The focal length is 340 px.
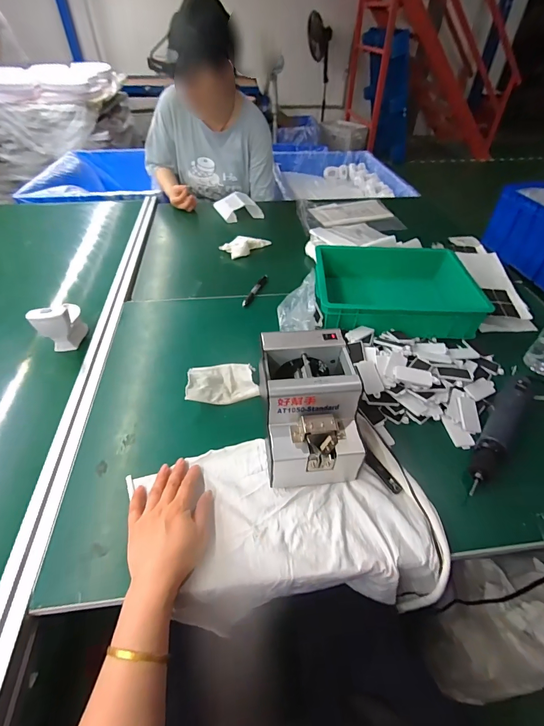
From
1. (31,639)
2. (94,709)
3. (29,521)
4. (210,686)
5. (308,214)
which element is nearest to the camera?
(94,709)

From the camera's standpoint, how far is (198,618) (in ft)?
1.520

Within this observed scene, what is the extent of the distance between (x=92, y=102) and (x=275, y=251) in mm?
1777

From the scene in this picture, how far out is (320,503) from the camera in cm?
47.5

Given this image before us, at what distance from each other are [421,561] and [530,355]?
0.476 m

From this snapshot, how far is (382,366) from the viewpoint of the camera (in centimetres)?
60.4

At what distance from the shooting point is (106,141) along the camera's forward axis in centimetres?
209.7

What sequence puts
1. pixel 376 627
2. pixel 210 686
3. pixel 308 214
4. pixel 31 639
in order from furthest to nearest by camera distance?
pixel 308 214 → pixel 376 627 → pixel 210 686 → pixel 31 639

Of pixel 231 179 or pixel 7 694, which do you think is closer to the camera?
pixel 7 694

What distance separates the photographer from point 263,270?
3.165 ft

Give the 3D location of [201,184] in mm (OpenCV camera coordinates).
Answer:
(-255, -640, 1239)

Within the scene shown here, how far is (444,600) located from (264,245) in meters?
0.993

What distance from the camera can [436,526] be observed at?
0.445 m

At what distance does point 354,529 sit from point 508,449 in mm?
260

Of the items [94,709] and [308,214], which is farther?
[308,214]

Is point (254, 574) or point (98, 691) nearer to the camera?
point (98, 691)

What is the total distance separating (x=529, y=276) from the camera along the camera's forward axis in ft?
6.340

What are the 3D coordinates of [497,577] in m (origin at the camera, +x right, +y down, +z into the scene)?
(0.492, 0.468, 0.750)

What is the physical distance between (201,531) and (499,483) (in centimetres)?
41.5

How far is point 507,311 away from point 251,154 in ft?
3.109

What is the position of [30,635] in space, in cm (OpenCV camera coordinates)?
(-27.0, 30.3, 38.4)

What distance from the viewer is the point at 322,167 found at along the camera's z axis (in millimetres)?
1713

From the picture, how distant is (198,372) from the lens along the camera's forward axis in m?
0.626
